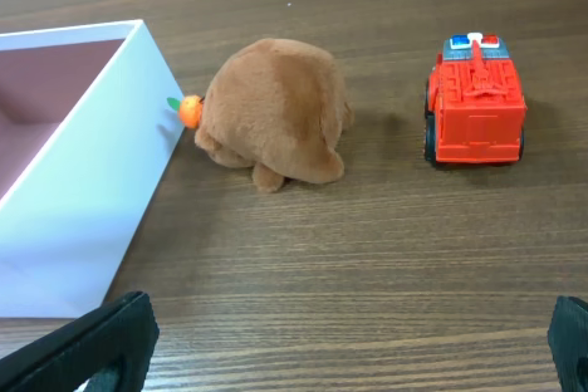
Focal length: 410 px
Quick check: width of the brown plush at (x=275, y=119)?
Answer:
About 10 cm.
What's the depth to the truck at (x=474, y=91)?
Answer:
Estimated at 24 cm.
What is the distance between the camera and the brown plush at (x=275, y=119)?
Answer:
26 cm or so.
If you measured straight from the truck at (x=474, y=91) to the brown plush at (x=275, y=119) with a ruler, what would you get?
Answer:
Around 12 cm.
